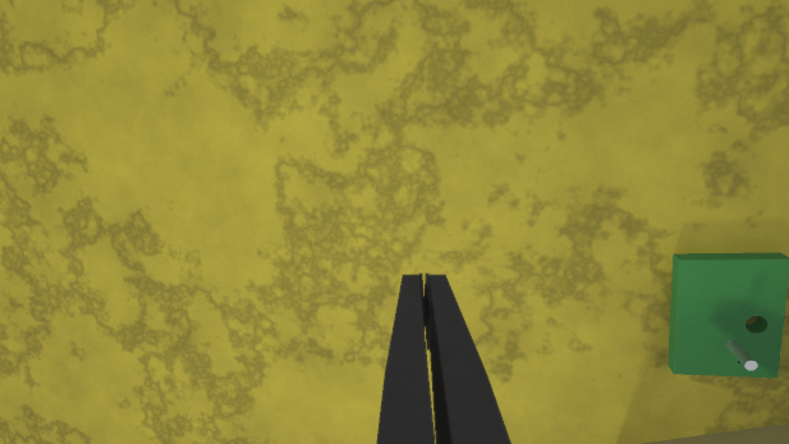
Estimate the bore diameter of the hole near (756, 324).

About 1.3 centimeters.

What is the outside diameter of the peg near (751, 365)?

About 0.7 centimeters.

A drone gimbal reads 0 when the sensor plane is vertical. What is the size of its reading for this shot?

About 69 degrees.

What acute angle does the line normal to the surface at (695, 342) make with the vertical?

About 0 degrees.

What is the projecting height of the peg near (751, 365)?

About 2.4 centimeters.

